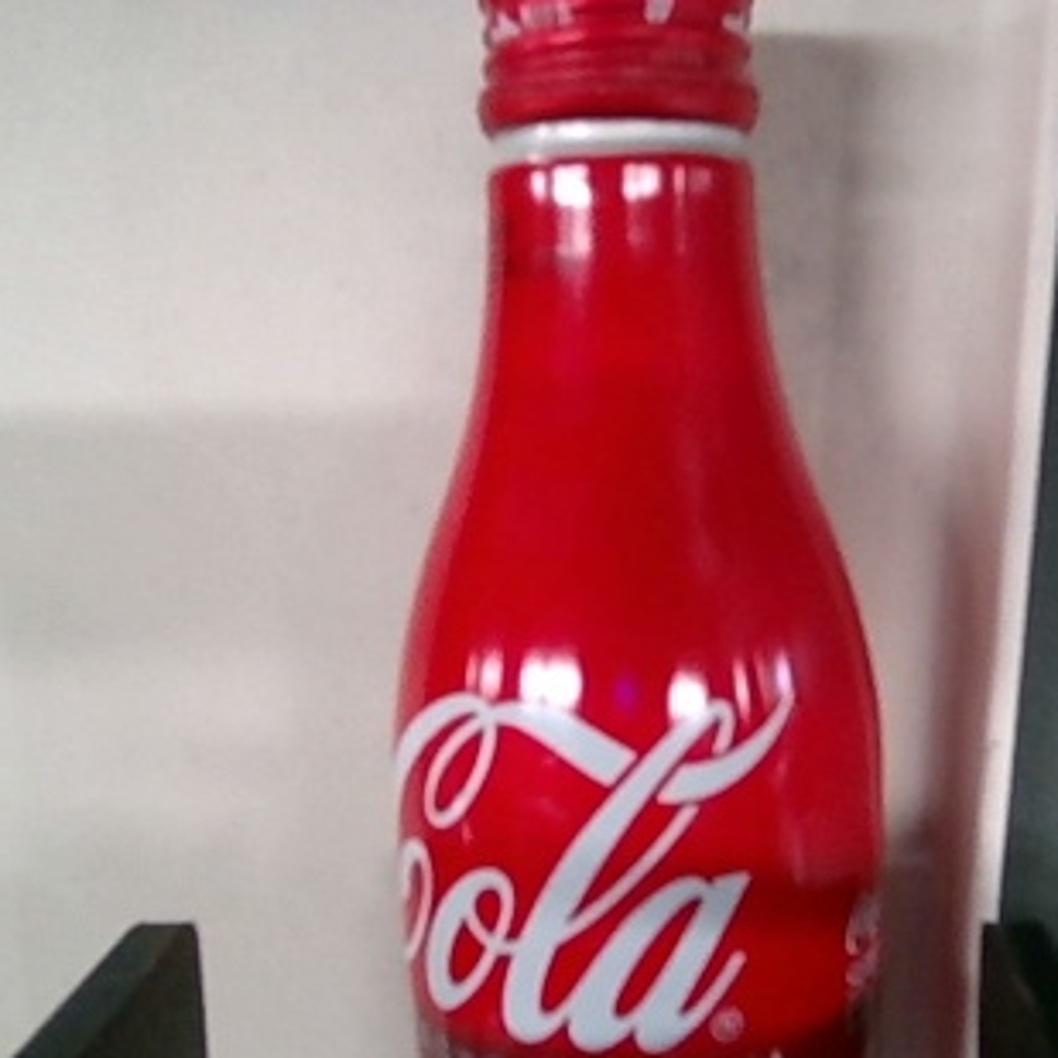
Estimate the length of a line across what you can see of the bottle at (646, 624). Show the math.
Physical size: about 4.7 cm
Edges: (412, 624), (861, 624)
Size in the image = 861 - 412 = 449 px
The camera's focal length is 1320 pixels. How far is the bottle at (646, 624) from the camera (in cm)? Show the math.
Depth = focal length * physical size / size in the image = 1320 * 4.7 / 449 = 13.8 cm
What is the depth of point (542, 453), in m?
0.13
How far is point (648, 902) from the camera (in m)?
0.13
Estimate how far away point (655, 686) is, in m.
0.13
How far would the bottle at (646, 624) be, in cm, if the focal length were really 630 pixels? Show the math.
Depth = focal length * physical size / size in the image = 630 * 4.7 / 449 = 6.6 cm
